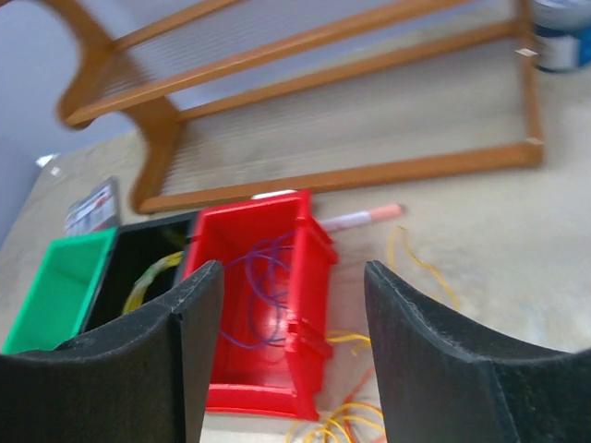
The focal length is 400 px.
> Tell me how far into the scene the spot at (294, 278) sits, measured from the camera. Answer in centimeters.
31.0 cm from the camera.
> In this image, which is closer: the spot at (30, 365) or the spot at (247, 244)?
The spot at (30, 365) is in front.
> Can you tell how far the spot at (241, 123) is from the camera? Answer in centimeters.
Approximately 58.5 cm.
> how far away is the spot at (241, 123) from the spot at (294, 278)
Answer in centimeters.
Close to 34.1 cm.
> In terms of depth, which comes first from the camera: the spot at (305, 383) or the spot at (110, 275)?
The spot at (305, 383) is nearer.
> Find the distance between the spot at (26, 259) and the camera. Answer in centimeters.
67.7 cm.
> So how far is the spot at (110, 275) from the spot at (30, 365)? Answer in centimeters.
Somewhere around 41.8 cm.
